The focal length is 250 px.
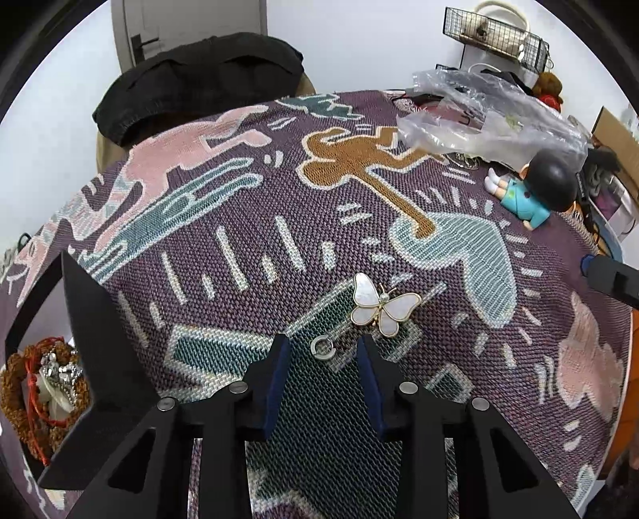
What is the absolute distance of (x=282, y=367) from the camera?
3.88 inches

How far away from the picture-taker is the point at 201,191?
0.20 meters

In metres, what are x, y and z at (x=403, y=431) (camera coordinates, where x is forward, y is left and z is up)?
(0.063, -0.025, -0.048)

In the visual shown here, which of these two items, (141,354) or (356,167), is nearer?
(141,354)

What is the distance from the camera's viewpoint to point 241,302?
14.1 centimetres

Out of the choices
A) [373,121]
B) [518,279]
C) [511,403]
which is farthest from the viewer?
[373,121]

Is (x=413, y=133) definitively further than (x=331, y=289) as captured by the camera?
Yes

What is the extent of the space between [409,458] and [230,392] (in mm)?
60

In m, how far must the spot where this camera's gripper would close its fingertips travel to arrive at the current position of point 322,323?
0.01

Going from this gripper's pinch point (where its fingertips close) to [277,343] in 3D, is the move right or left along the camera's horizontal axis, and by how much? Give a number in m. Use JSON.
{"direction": "left", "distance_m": 0.020}

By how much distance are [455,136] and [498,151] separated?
0.05m

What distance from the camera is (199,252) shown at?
162 mm

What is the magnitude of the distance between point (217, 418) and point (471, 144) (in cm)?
28.3

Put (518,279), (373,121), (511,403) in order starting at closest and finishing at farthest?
(511,403) → (518,279) → (373,121)

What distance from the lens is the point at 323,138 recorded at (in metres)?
0.25

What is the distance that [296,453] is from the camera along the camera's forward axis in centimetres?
9.6

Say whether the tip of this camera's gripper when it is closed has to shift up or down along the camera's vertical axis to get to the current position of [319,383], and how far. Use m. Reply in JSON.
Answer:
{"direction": "down", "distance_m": 0.019}

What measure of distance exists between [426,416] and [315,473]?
0.225ft

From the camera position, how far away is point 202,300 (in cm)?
14.1

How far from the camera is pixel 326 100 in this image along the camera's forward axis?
31.2cm

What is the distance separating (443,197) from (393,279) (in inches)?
4.39

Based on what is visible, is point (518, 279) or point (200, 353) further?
point (518, 279)

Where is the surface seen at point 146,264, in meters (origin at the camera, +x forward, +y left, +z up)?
(0.155, 0.136, 0.010)

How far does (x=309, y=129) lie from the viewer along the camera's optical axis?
264 mm

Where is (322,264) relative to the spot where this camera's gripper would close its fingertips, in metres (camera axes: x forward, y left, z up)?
(0.026, -0.001, 0.043)

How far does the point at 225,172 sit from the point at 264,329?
0.548ft

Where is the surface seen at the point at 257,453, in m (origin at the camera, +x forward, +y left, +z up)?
(0.095, 0.032, -0.086)
